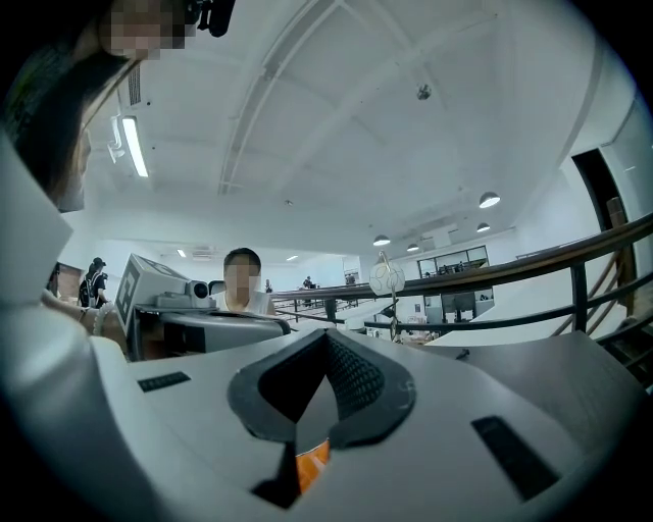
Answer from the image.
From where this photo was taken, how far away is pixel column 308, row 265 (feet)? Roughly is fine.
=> 18 ft
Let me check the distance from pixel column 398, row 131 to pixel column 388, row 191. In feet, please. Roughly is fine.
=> 6 ft
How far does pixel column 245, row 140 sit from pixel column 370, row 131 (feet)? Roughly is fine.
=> 7 ft
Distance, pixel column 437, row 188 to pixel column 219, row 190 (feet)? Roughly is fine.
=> 18 ft
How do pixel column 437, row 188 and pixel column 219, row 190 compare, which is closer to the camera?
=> pixel column 219, row 190
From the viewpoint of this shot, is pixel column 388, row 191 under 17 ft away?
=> yep
